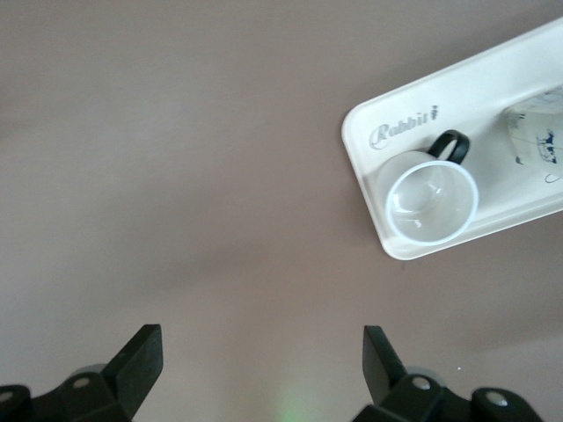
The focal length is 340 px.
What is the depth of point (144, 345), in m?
0.133
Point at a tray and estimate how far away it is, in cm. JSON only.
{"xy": [464, 97], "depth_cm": 39.9}
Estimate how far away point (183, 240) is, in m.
0.495
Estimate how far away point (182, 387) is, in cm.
59.6
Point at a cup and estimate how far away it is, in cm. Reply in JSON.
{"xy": [428, 195], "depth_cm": 44.4}
